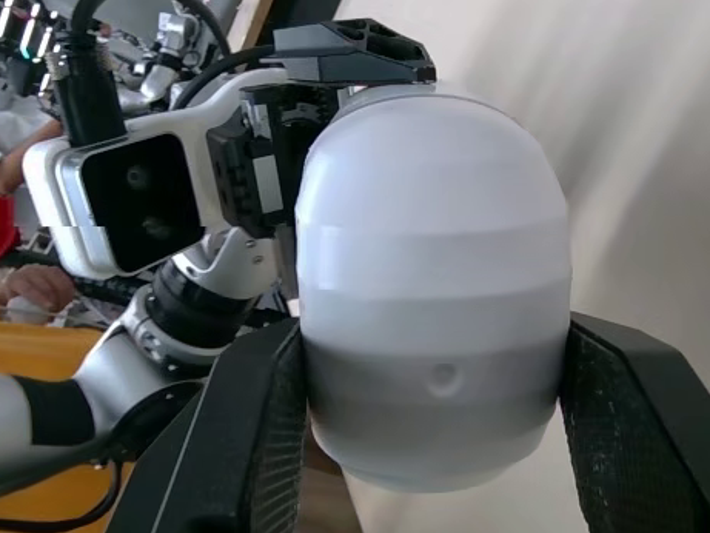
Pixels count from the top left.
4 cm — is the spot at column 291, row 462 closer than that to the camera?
Nope.

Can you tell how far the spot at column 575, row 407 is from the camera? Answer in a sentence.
The camera sees the spot at column 575, row 407 at a depth of 8.5 cm.

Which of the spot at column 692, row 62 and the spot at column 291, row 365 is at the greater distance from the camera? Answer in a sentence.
Between the spot at column 692, row 62 and the spot at column 291, row 365, the greater distance from the camera belongs to the spot at column 692, row 62.

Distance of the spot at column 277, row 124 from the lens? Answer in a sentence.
Measured from the camera, the spot at column 277, row 124 is 17.9 cm away.

